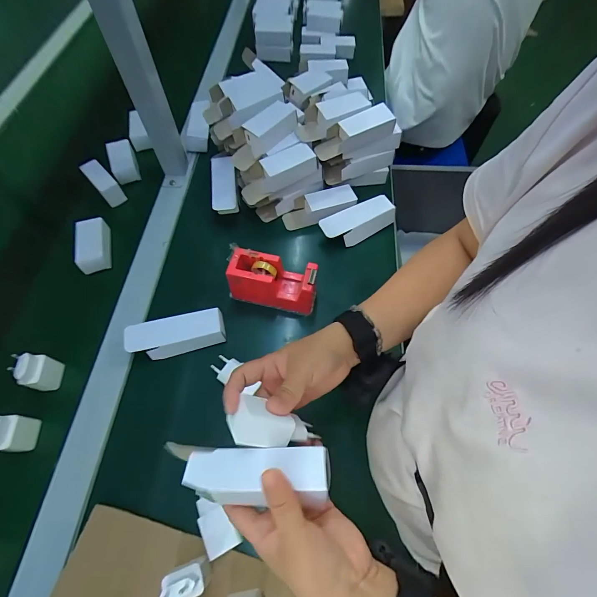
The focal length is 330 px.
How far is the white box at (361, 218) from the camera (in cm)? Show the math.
Opposite edges: (326, 237), (394, 206)
Real size: about 13.4 cm
Apparent size = sqrt((394 - 326)^2 + (237 - 206)^2) = 75 px
Depth = focal length * real size / apparent size = 330 * 13.4 / 75 = 59.0 cm
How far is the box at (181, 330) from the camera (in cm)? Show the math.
Opposite edges: (124, 347), (224, 325)
Real size: about 15.0 cm
Apparent size = sqrt((224 - 124)^2 + (347 - 325)^2) = 102 px
Depth = focal length * real size / apparent size = 330 * 15.0 / 102 = 48.5 cm
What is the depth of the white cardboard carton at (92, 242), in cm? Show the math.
Opposite edges: (91, 218), (92, 273)
Real size: about 9.6 cm
Apparent size = sqrt((92 - 91)^2 + (273 - 218)^2) = 55 px
Depth = focal length * real size / apparent size = 330 * 9.6 / 55 = 57.6 cm
